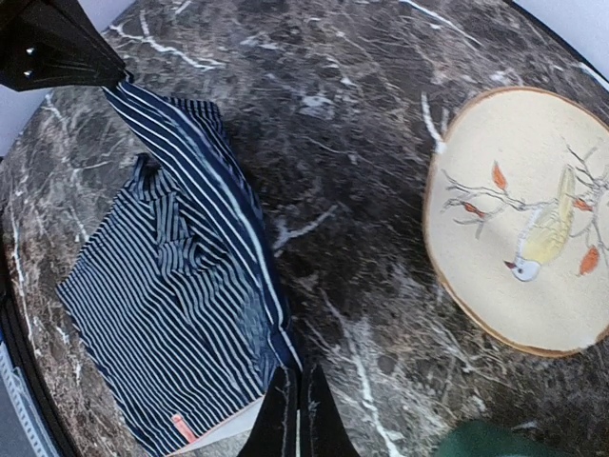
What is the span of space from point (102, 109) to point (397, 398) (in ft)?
1.47

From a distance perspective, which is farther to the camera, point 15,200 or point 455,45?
point 15,200

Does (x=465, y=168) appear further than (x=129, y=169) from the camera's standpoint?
No

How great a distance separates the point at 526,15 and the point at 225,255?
0.39 metres

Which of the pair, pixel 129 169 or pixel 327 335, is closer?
pixel 327 335

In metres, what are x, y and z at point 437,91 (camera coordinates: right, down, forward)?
(0.120, -0.116, 0.243)

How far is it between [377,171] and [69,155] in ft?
1.25

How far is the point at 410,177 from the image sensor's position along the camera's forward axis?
0.776 feet

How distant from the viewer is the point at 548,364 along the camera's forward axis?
0.594 ft

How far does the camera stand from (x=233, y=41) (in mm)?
311

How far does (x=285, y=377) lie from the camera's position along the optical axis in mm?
91

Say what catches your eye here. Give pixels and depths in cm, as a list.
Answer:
- painted bird (547, 236): 19.0 cm
- hem (190, 276): 26.5 cm

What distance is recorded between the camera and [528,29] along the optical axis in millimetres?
227

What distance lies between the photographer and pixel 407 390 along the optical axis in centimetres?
20.8

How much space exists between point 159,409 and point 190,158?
0.759 feet

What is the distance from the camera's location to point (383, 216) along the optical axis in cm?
23.7

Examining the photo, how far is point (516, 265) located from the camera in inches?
7.65

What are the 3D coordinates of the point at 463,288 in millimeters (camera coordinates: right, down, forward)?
(111, 39, 193)
